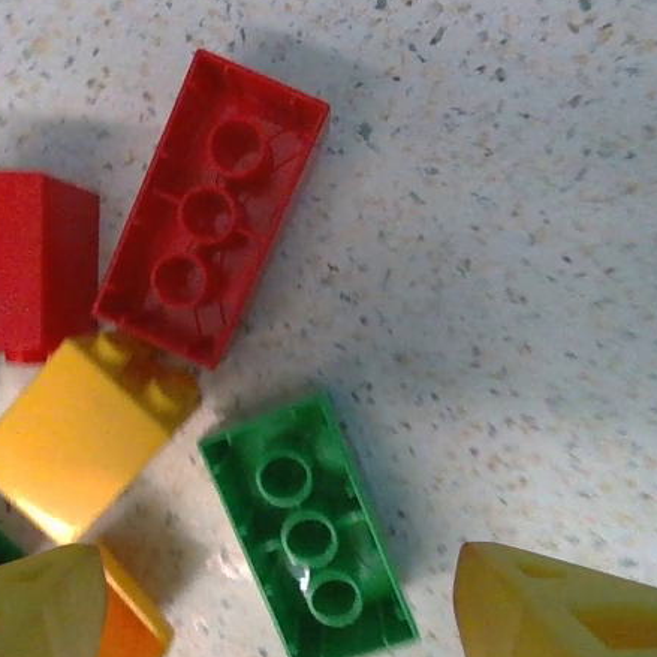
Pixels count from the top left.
After turning this image 90 degrees to the right, is the yellow lego @ column 81, row 431 in the bottom or top half?
top

The arm nudges the dark green lego @ column 309, row 532 directly toward the yellow lego @ column 81, row 431. In which image direction does the dark green lego @ column 309, row 532 move, right or left?
left

Which of the dark green lego @ column 309, row 532 or the yellow lego @ column 81, row 431 sits with a smaller gap to the image's upper border?
the yellow lego

